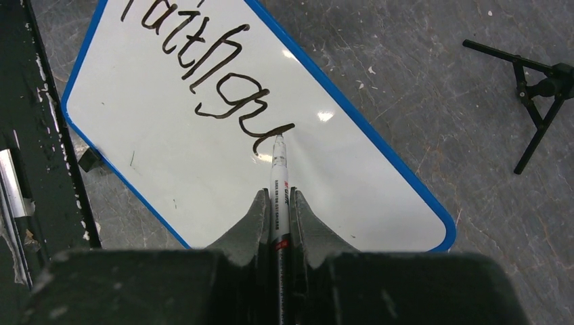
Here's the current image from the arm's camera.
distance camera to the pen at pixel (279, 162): 160 millimeters
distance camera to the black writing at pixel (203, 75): 210 millimeters
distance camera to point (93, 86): 251 millimeters
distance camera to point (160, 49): 215 millimeters
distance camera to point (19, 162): 293 millimeters
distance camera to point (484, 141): 385 millimeters
